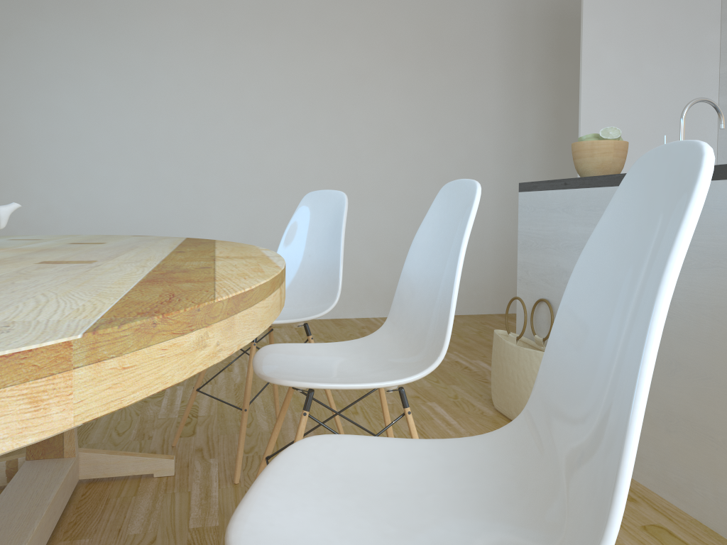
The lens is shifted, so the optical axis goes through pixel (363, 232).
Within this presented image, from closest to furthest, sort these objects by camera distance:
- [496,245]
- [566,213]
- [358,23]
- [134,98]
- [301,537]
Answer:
[301,537] → [566,213] → [134,98] → [358,23] → [496,245]

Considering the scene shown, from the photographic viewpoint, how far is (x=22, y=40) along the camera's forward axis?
4243 mm

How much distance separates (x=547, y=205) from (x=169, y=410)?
68.1 inches

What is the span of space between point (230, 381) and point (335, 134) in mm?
2309

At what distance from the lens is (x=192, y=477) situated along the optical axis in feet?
6.31

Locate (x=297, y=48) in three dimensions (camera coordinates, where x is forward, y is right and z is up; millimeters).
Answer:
(4666, -488, 1369)

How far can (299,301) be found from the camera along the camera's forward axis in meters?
2.30

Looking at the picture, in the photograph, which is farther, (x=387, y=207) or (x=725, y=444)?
(x=387, y=207)

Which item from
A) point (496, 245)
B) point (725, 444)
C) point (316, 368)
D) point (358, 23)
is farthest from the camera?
point (496, 245)

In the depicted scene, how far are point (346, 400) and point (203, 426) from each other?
634 millimetres

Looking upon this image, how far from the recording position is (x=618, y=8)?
3.75 meters

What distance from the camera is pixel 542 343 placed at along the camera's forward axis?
2.44m

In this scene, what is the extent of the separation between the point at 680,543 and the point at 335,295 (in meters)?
1.19

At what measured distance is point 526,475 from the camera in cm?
83

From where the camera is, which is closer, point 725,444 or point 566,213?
point 725,444

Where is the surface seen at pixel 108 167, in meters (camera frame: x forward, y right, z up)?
(4.40, -1.79, 0.46)

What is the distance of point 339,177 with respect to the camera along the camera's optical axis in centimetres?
477

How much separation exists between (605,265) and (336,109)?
4.08 m

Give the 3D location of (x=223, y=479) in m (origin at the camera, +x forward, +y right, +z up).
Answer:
(1.91, -0.43, -0.75)

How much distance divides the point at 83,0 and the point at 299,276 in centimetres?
314

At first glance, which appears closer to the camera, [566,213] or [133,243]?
[133,243]

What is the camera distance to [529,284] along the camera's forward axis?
8.51 feet

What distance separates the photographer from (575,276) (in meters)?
0.88
